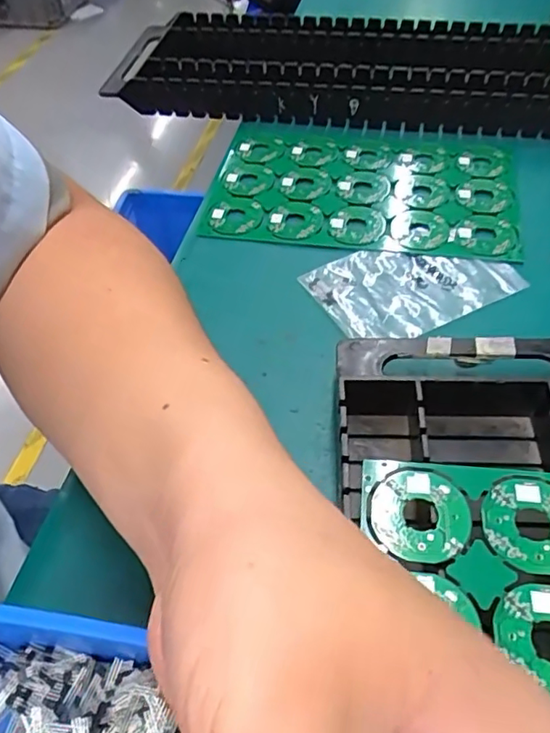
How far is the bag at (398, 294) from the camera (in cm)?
36.7
